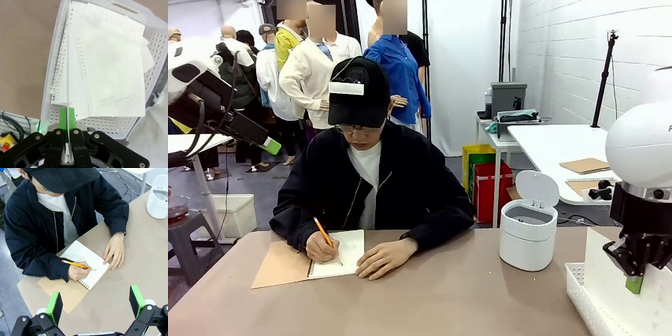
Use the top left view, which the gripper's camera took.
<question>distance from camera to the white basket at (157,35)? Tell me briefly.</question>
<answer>231mm, roughly.</answer>
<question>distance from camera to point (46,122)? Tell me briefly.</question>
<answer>269mm, roughly.</answer>
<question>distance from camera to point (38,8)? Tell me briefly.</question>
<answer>217mm, roughly.</answer>
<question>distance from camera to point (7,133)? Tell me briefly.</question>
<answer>533mm, roughly.</answer>
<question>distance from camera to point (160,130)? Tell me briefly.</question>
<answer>1180mm, roughly.</answer>
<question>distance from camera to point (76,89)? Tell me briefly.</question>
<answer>281mm, roughly.</answer>
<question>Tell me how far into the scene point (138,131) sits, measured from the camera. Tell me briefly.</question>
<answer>It's 1511mm away.</answer>
